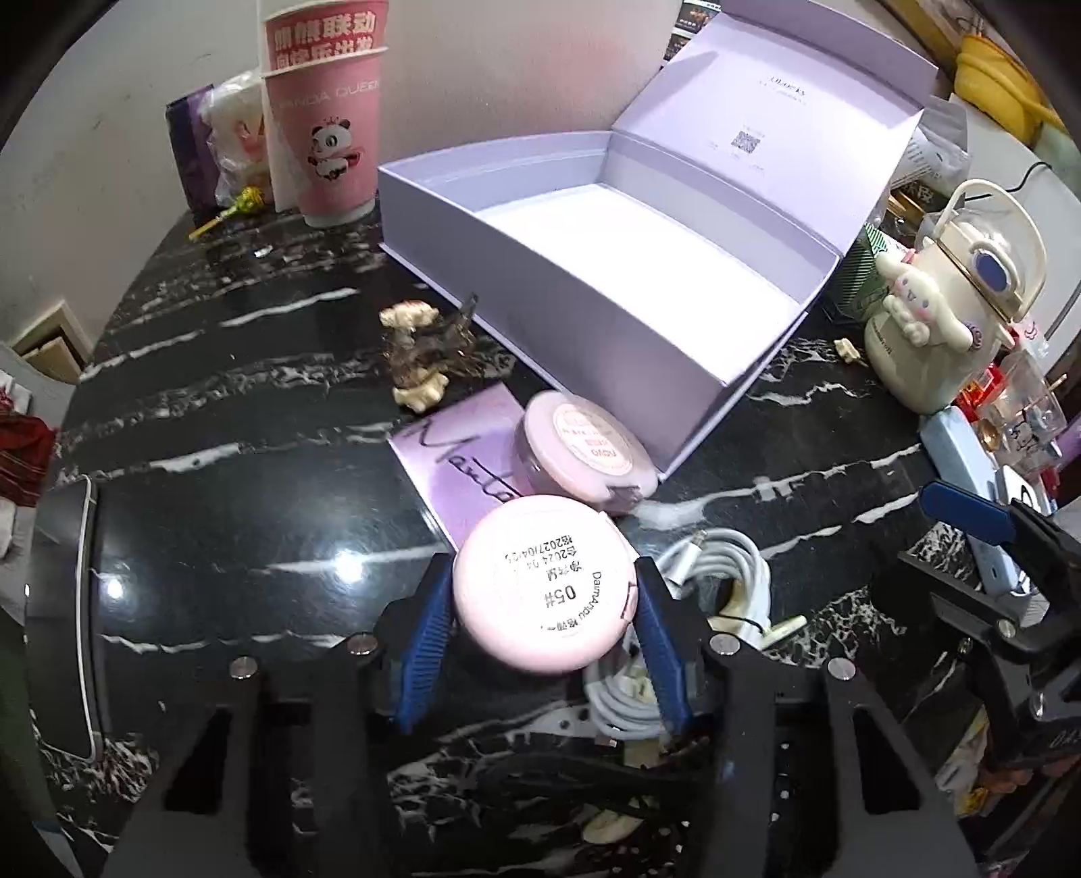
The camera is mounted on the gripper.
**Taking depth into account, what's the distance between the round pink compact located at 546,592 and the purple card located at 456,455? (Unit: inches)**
2.5 inches

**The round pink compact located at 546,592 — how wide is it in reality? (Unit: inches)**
1.9 inches

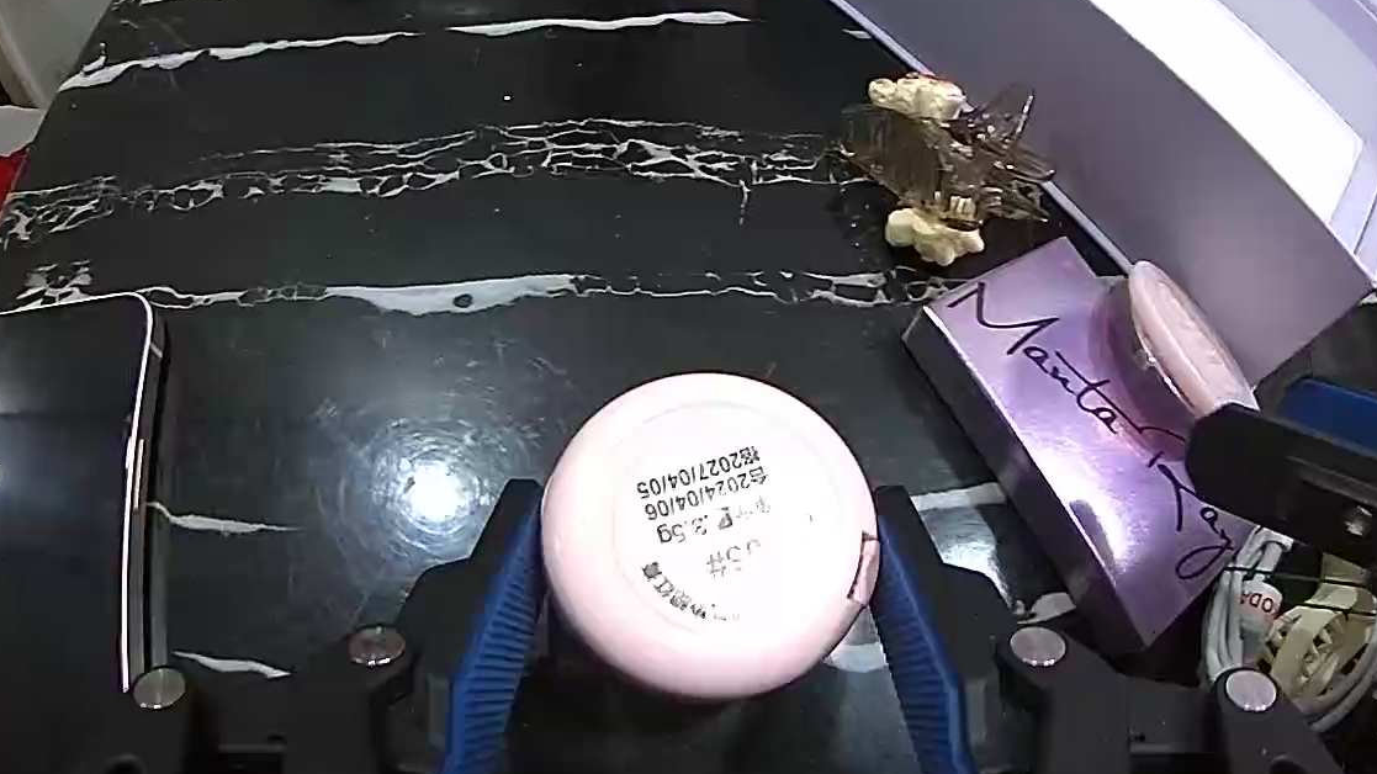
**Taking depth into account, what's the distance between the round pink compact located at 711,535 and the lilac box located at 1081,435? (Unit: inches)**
3.6 inches

